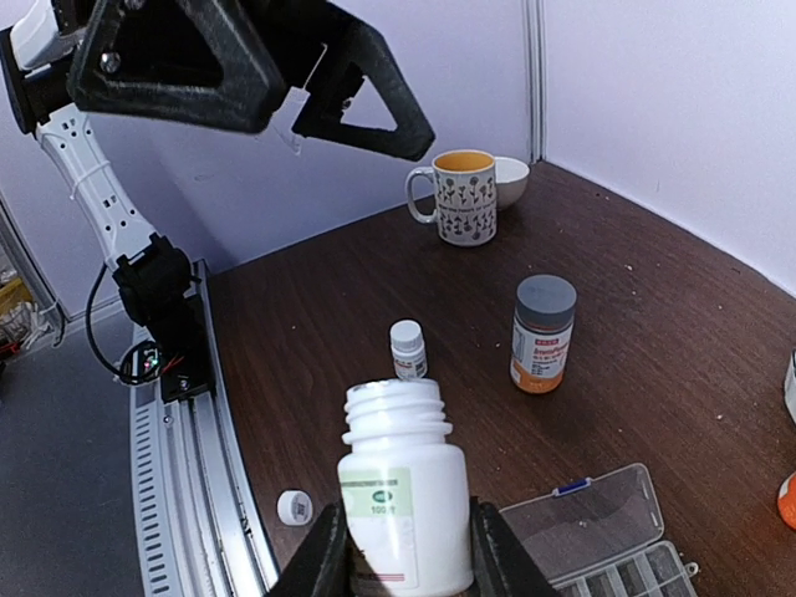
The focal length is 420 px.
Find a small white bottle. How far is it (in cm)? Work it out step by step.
Pixel: (407, 345)
Endpoints: (393, 351), (425, 347)
Span in the image = sqrt((425 - 393)**2 + (351 - 347)**2) = 32 px
Real span ~ 3.1 cm
Distance from the camera = focal length * real span / span in the image = 420 * 3.1 / 32 = 40.7 cm
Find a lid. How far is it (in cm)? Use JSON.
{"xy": [590, 522], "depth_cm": 28.0}
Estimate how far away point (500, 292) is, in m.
0.52
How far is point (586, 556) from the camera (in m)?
0.26
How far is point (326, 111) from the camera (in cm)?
19.2
